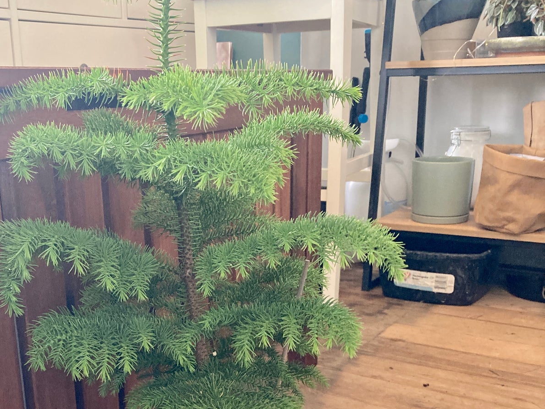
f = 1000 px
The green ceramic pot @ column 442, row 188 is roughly thirteen centimetres across.
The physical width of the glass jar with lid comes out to nine centimetres.
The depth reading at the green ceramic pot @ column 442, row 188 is two hundred six centimetres.
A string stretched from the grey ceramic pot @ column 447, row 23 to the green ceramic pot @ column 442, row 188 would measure thirty-three centimetres.
